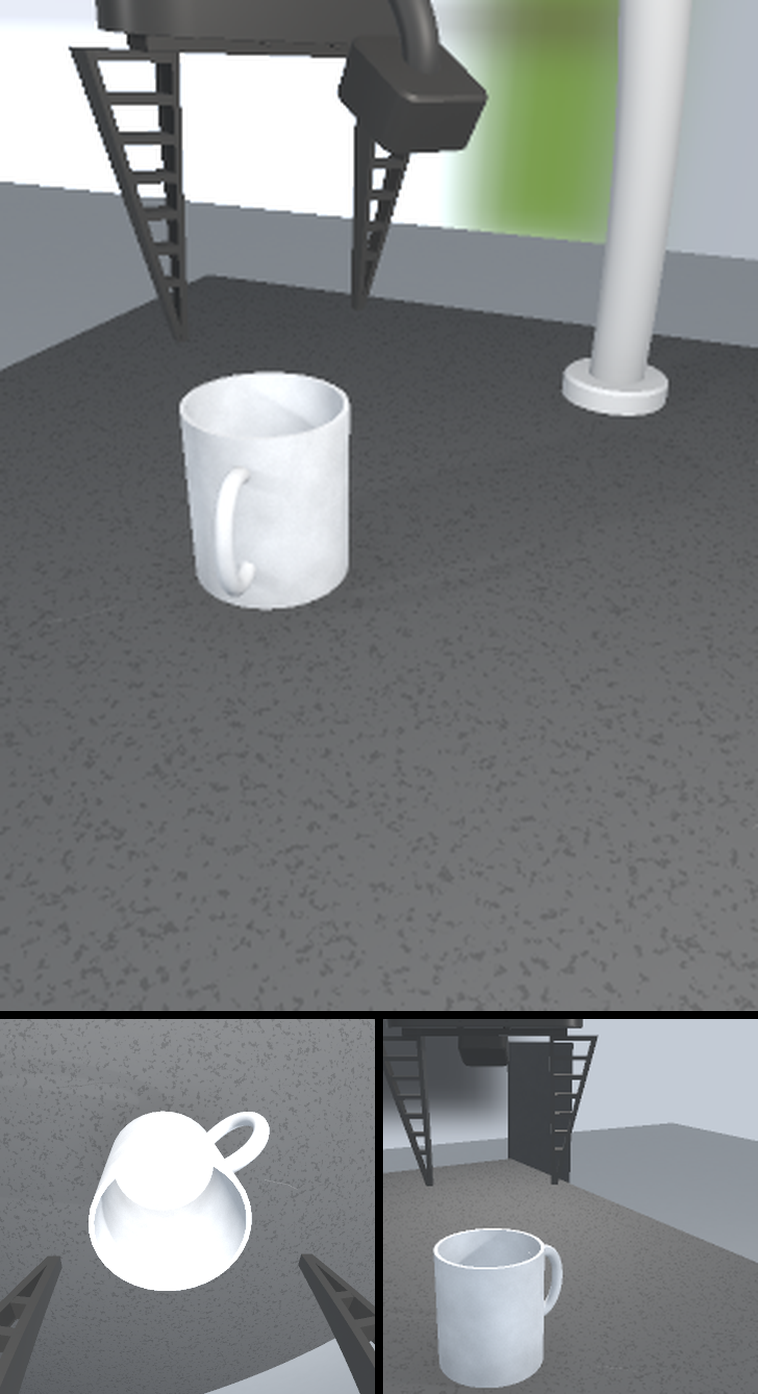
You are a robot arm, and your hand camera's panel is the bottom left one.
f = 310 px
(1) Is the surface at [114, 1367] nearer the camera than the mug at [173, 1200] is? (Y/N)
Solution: N
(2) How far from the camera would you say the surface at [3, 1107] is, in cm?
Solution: Maybe 22.0 cm.
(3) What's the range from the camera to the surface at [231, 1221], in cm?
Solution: Approximately 20.2 cm.
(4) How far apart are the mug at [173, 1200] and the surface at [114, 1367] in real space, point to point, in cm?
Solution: Around 27.5 cm.
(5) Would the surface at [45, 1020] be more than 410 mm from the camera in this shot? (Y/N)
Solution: N
